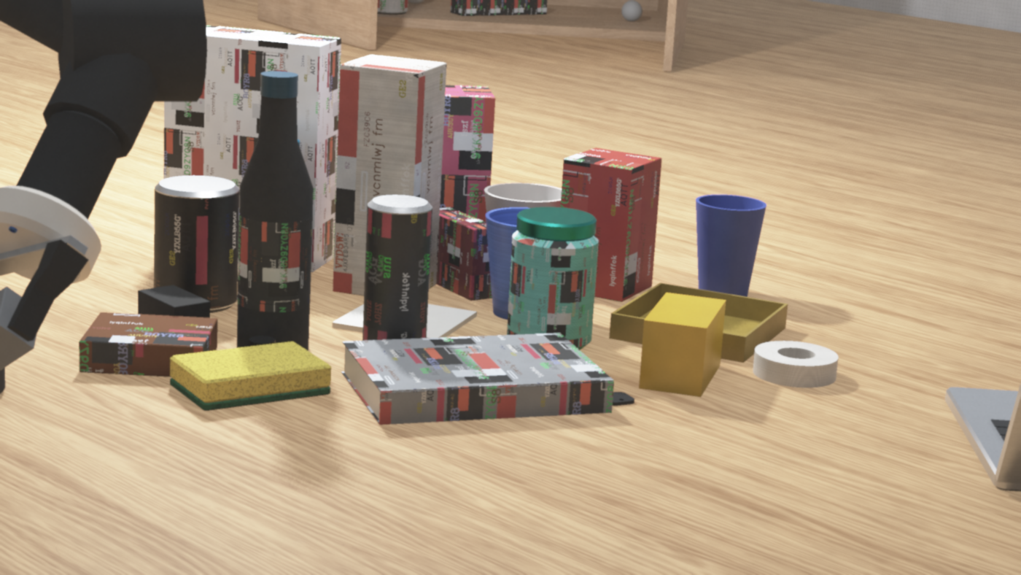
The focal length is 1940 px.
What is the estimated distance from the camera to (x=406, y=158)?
1.75m

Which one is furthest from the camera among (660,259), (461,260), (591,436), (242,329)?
(660,259)

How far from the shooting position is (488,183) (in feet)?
6.25

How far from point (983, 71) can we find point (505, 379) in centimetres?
217.0

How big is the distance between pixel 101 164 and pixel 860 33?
288.1 centimetres

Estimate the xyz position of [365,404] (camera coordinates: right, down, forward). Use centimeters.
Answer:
(-11.2, 9.0, 149.3)

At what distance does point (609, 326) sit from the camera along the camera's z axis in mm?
1742

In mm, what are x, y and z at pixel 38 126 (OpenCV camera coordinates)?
(-604, -206, 2478)

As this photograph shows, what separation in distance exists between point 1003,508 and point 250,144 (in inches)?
32.40

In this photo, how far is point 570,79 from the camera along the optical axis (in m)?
3.09

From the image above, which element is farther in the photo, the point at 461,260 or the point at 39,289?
the point at 461,260

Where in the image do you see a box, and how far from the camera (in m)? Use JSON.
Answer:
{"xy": [385, 151], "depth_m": 1.752}

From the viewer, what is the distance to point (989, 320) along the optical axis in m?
1.83

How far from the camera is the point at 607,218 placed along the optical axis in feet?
5.94

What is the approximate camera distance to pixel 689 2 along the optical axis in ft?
13.78

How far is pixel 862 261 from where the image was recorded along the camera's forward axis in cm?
203.0

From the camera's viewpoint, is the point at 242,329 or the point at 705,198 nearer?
the point at 242,329

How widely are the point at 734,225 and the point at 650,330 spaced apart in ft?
0.97

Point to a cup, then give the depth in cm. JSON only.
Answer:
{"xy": [727, 241], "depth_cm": 182.8}
